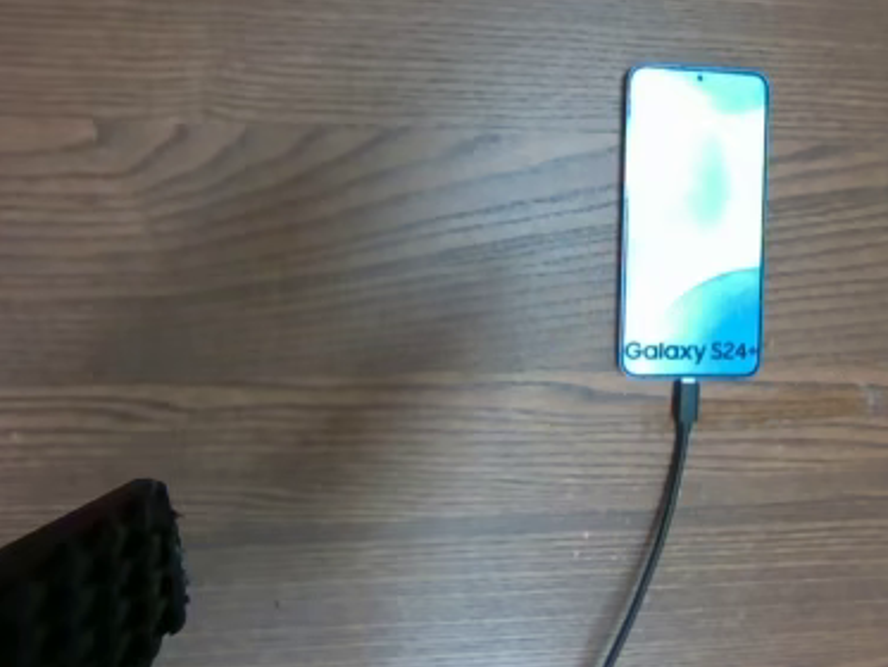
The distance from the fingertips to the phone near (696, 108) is 33 centimetres.
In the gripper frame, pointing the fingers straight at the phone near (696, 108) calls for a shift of 7 centimetres right and 4 centimetres down.
